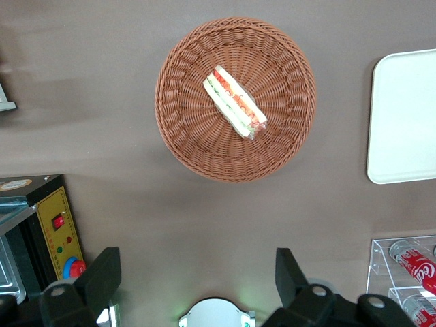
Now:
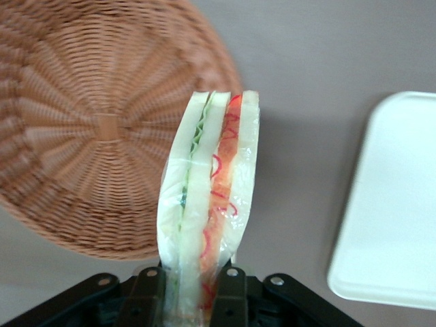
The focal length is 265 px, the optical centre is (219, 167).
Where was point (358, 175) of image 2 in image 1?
[373, 105]
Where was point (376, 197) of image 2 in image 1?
[385, 116]
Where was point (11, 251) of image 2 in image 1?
[168, 202]
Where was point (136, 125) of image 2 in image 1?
hidden
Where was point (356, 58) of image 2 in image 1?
[359, 41]
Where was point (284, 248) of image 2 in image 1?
[338, 161]
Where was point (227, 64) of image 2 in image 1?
[302, 56]
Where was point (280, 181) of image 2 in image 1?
[329, 118]
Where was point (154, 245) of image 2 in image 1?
[270, 166]
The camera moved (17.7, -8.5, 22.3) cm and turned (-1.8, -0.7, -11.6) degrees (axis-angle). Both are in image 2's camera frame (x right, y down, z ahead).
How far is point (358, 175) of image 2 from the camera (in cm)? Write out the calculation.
Same point in image 1: (373, 105)
Lens distortion: small
Without the rotation = (373, 105) rotated by (1.8, 0.7, 11.6) degrees = (389, 129)
Disparity in y = 129 - 175 = -46 px
Pixels from centre = 129 - 167 = -38 px
Depth = (focal length · move down - pixels from centre · move ahead) / disparity = (265 · (-8.5) - (-38) · 22.3) / (-46) = (-2252.5 - (-847.4)) / (-46) = -1405.1 / (-46) = 30.5 cm
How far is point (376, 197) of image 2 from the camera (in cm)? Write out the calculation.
Same point in image 1: (385, 116)
Lens distortion: small
Without the rotation = (385, 116) rotated by (1.8, 0.7, 11.6) degrees = (398, 142)
Disparity in y = 142 - 197 = -55 px
Pixels from centre = 142 - 167 = -25 px
Depth = (focal length · move down - pixels from centre · move ahead) / disparity = (265 · (-8.5) - (-25) · 22.3) / (-55) = (-2252.5 - (-557.5)) / (-55) = -1695 / (-55) = 30.8 cm
